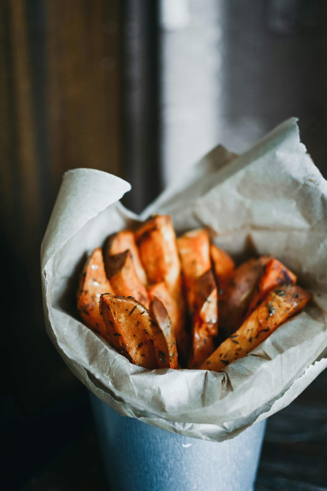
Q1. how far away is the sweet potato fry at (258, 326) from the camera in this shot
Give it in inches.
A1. Around 8.7 in

